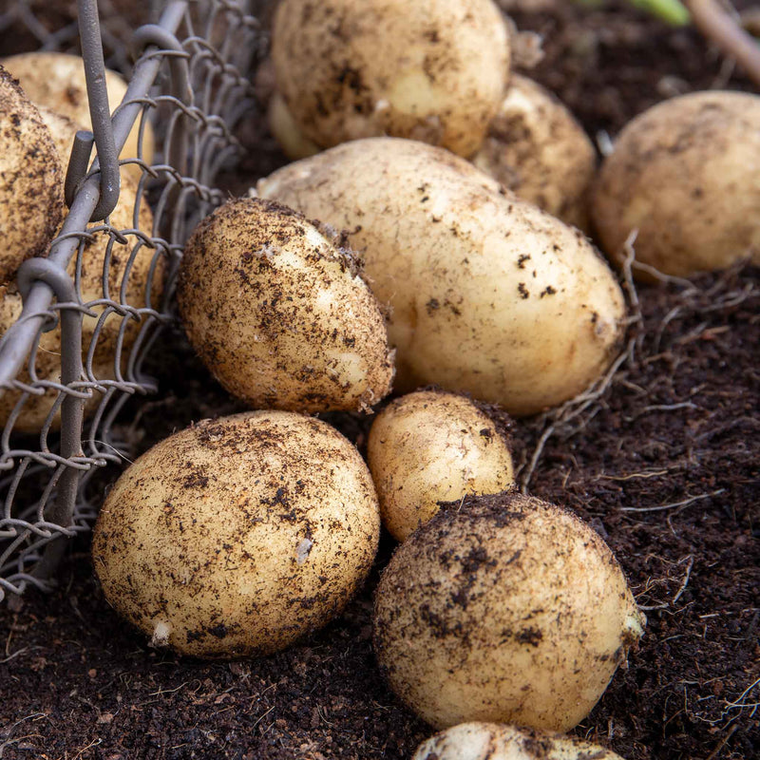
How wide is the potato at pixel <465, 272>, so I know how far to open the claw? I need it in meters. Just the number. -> 0.058
